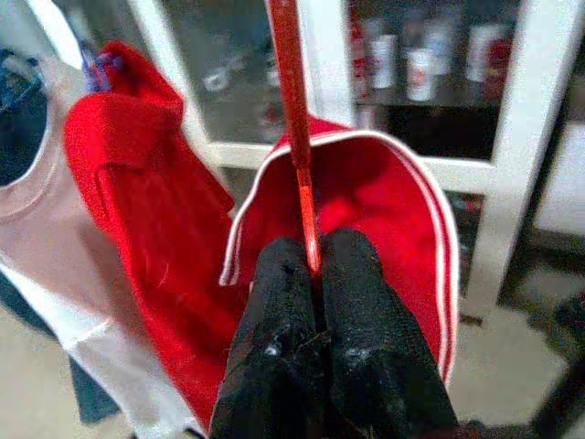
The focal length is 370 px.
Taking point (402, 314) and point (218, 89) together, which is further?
point (218, 89)

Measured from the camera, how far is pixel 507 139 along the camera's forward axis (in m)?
0.586

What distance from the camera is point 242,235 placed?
133 mm

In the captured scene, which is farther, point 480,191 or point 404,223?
point 480,191

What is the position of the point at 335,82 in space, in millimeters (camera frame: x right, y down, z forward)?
(75, -238, 665)

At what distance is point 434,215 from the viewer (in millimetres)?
118

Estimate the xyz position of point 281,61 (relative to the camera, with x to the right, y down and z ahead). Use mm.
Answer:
(-2, -29, 71)

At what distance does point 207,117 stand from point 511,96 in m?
0.635

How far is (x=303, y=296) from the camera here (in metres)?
0.070

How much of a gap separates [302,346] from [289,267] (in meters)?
0.020

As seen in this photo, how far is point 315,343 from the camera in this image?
6.2 centimetres

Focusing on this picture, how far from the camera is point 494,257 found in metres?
0.747

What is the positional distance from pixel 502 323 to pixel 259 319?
1.037m

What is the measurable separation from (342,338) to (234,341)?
19mm

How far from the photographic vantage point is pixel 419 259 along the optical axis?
12.4cm

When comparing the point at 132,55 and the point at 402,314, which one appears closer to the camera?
the point at 402,314

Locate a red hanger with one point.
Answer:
(290,109)

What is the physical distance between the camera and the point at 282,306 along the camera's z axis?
6.6 cm
